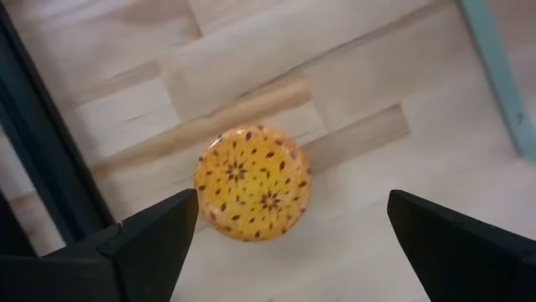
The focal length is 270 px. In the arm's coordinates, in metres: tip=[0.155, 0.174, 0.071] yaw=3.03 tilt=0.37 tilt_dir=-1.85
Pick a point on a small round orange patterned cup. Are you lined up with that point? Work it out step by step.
Small round orange patterned cup: at (252, 176)
Going straight down, the gripper lands at: (286, 191)
Error right in the picture ≈ -0.018 m
Error up in the picture ≈ 0.008 m
Picture right, in the arm's axes = (cos(yaw), sin(yaw)) = (cos(3.03), sin(3.03)) = (-0.994, 0.111)
Picture up, in the arm's axes = (-sin(yaw), cos(yaw)) = (-0.111, -0.994)
Move = error right × picture right + error up × picture up = -0.018 × (-0.994, 0.111) + 0.008 × (-0.111, -0.994) = (0.017, -0.010) m
New position = tip + move = (0.155, 0.174) + (0.017, -0.010) = (0.172, 0.164) m
Length of the move = √(0.017² + (-0.010)²) = 0.01972 m
Lined up (within 0.02 m)? 0.01972 < 0.02, so yes
